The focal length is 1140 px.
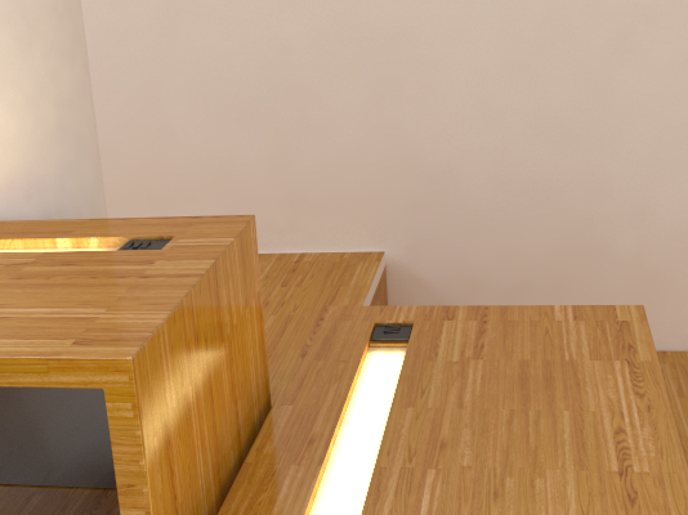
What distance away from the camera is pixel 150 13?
3988 millimetres

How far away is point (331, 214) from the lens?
4.11 metres

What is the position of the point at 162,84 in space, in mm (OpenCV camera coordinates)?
(-648, -621, 4054)

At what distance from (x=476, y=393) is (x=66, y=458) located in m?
0.90

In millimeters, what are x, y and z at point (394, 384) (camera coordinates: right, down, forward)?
(106, 268, 2428)

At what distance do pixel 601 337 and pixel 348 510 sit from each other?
0.88 m

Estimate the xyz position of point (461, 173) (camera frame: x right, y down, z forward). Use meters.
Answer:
(0.40, -0.29, 3.99)

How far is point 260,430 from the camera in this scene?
2190 millimetres

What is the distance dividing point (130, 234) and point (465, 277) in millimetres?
2096

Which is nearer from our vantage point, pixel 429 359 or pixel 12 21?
pixel 12 21

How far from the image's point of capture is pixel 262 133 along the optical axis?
13.3ft

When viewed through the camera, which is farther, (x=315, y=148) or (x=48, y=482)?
(x=315, y=148)

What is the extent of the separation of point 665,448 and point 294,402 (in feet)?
2.32

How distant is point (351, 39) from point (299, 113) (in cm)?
32

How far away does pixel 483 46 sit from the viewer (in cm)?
386

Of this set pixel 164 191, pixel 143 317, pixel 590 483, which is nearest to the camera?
pixel 143 317

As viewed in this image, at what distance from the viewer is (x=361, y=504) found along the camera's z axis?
195 cm

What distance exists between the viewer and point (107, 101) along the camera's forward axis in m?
4.11

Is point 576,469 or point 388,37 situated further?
point 388,37

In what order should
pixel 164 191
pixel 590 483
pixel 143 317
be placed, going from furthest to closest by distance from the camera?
pixel 164 191, pixel 590 483, pixel 143 317

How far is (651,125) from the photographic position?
385 centimetres

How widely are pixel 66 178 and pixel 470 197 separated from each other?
6.16 ft

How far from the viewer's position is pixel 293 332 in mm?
3360
